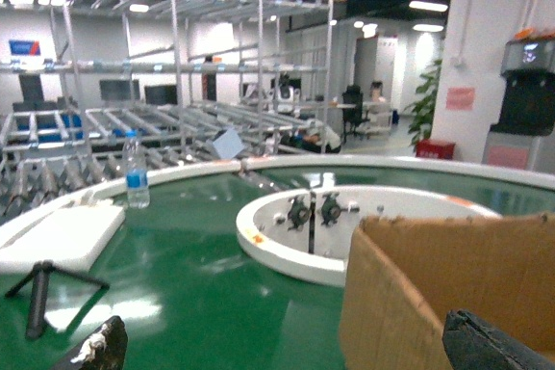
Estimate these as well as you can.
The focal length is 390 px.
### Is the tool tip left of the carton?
yes

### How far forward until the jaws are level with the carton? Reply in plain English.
In the pointing direction, the distance still to close between the jaws and the carton is 29.7 cm.

